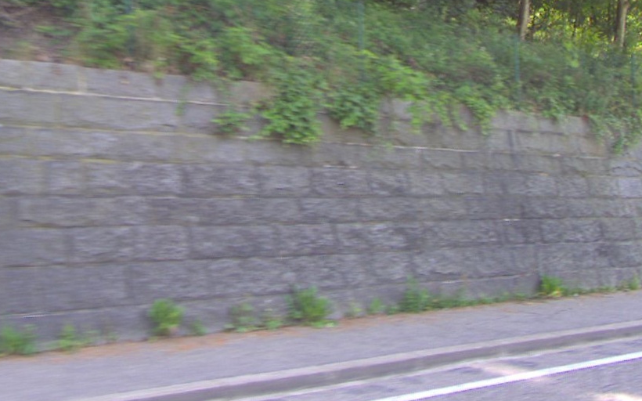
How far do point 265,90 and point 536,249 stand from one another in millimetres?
4679

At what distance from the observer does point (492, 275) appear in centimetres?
1011

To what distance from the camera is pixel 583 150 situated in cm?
1218

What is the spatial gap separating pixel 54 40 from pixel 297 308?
3.59 meters

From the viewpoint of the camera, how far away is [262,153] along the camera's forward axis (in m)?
8.08

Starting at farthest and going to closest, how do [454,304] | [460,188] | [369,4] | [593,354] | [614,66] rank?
[614,66] > [369,4] > [460,188] > [454,304] > [593,354]

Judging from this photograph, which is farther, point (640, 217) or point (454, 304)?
point (640, 217)

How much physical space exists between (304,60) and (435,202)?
7.57 feet

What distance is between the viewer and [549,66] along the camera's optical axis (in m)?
13.2

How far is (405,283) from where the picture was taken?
29.4 feet

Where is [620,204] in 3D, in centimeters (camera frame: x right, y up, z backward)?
(437, -5, -1259)

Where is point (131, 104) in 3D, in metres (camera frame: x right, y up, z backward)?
(-1.78, 0.88, -7.11)

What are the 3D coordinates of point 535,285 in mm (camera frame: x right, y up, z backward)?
(2674, -1042, -10629)

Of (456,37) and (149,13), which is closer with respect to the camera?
(149,13)

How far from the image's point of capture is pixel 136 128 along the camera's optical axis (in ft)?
23.3

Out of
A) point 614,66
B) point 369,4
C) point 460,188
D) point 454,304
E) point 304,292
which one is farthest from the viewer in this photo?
point 614,66

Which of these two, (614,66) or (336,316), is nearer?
(336,316)

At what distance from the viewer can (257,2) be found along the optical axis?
32.0 ft

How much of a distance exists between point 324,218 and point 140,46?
105 inches

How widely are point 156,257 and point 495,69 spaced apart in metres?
6.89

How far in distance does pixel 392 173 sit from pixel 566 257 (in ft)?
10.9

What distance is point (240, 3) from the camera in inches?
360

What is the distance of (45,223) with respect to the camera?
637cm
